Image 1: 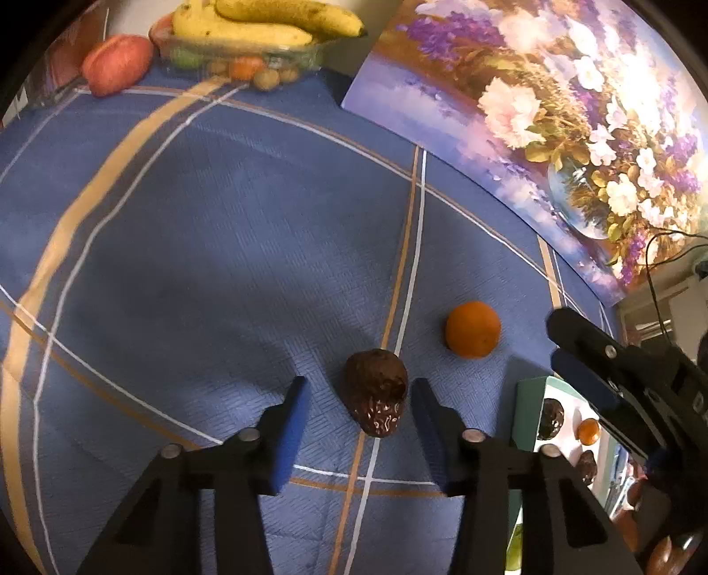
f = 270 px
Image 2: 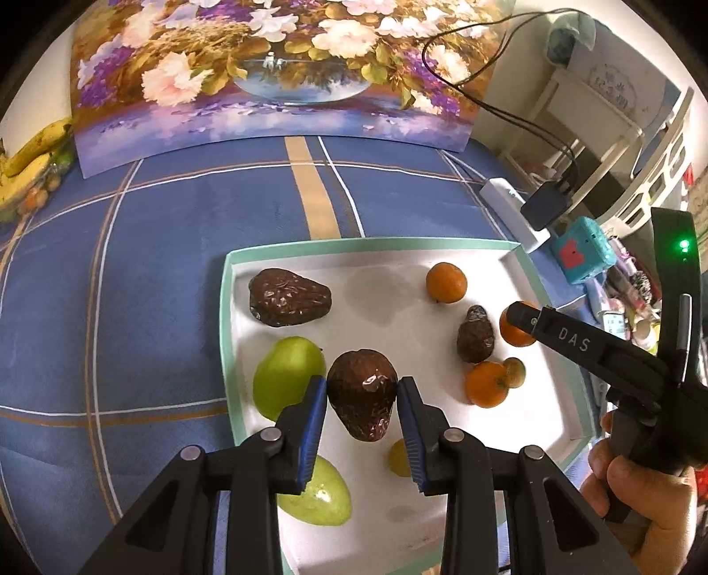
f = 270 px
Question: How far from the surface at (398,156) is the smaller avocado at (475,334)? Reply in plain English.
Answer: About 263 mm, straight-line.

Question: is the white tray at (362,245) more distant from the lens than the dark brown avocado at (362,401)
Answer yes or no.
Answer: Yes

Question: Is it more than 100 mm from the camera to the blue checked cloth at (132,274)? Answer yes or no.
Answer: Yes

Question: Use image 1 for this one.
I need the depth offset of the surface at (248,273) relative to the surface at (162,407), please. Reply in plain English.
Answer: About 37 mm.

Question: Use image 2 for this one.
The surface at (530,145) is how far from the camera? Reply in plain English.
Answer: Estimated at 437 mm.

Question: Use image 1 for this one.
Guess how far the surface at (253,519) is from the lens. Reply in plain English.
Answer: Looks like 45 mm.

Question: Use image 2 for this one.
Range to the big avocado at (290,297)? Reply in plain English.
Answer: The depth is 162 mm.

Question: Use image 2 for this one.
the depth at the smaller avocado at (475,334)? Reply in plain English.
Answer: Its depth is about 183 mm.

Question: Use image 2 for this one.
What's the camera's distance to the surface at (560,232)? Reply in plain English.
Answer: Somewhere near 378 mm.

